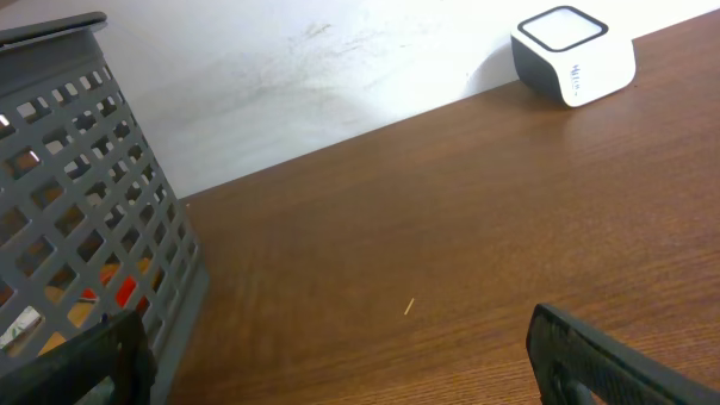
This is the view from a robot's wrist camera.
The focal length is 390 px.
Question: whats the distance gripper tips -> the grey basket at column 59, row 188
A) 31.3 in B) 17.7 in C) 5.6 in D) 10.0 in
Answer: D) 10.0 in

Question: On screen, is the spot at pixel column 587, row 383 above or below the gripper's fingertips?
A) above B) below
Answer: B) below

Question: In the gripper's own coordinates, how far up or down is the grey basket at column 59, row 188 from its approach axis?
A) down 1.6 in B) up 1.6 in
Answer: A) down 1.6 in

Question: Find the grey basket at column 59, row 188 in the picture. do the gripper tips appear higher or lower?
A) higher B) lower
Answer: B) lower

